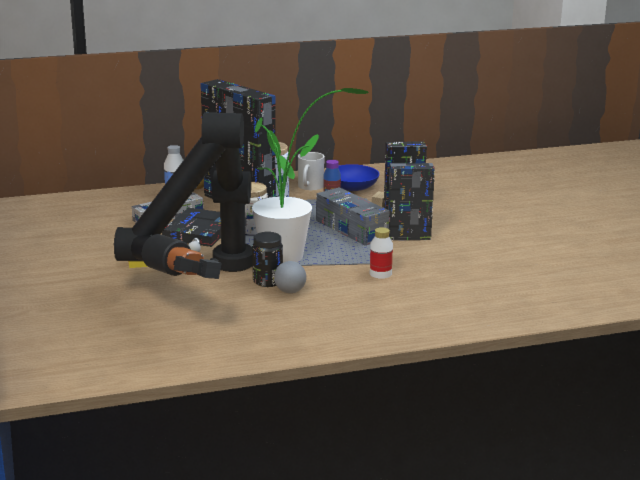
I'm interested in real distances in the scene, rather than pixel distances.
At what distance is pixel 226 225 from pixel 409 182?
436 mm

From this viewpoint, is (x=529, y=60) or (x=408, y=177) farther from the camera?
(x=529, y=60)

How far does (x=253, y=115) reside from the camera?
8.386ft

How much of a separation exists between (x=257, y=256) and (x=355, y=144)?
94.3 centimetres

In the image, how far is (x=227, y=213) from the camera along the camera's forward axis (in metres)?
2.326

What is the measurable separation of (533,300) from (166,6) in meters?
3.298

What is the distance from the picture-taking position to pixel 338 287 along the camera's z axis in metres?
2.302

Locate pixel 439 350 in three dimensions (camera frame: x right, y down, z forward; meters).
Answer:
(0.225, 0.208, 2.073)

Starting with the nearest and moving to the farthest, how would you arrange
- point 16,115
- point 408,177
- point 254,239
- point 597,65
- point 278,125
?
point 254,239 < point 408,177 < point 16,115 < point 278,125 < point 597,65

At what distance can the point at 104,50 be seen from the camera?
520.5 cm

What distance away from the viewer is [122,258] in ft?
7.222

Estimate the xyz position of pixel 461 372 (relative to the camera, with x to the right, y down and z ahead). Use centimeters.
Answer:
(41.3, 38.7, 320.9)

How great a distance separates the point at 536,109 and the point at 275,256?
1.304 meters

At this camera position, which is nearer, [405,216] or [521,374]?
[405,216]

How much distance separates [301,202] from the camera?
7.941 ft

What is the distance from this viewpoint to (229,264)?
92.54 inches

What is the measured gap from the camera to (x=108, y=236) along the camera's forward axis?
2539 millimetres
